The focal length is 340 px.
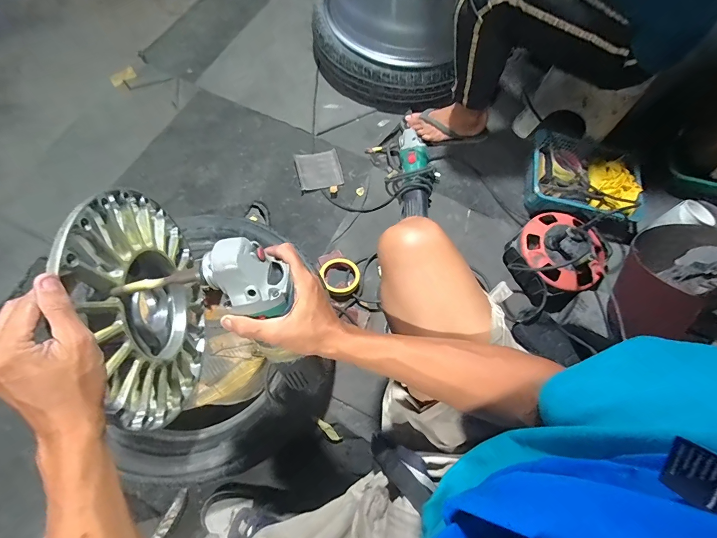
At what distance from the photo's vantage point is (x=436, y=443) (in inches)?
17.01

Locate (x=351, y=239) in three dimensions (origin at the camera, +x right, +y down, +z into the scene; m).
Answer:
(-0.018, -0.078, 0.884)

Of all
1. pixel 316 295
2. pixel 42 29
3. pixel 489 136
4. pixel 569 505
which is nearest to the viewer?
pixel 569 505

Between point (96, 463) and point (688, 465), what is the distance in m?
0.388

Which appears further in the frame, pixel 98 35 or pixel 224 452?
pixel 98 35

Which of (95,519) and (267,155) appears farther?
(267,155)

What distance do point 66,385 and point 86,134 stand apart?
0.967 m

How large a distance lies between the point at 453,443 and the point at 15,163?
4.108 ft

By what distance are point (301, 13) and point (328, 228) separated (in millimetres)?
858

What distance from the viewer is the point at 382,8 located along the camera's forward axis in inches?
33.40

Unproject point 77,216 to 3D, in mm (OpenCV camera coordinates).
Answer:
(-284, -53, 342)

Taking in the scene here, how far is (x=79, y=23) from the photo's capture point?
1.101 meters

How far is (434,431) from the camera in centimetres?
43.8

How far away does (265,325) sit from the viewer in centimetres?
36.1

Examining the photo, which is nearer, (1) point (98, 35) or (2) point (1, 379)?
(2) point (1, 379)

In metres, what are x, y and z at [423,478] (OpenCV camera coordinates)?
(0.077, 0.245, 0.395)

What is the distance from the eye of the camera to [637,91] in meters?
0.758

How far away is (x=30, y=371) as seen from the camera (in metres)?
0.264

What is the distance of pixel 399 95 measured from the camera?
3.240 ft

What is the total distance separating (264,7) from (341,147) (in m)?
0.668

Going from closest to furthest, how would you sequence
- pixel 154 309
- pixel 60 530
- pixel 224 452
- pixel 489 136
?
pixel 60 530 → pixel 154 309 → pixel 224 452 → pixel 489 136

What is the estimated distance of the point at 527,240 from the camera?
810mm

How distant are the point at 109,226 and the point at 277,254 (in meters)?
0.197
